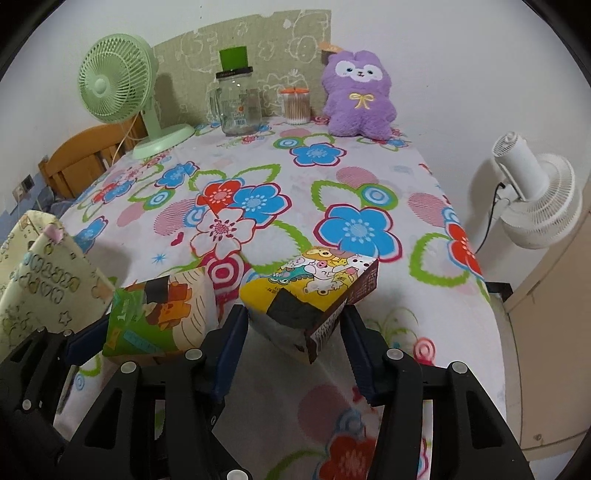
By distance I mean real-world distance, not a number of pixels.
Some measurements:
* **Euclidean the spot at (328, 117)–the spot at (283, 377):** 420 mm
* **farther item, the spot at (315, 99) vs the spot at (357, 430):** The spot at (315, 99)
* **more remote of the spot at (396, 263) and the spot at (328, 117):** The spot at (328, 117)
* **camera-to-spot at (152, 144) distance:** 404 mm
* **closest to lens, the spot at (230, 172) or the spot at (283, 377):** The spot at (283, 377)
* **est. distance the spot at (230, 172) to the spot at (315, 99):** 317 mm
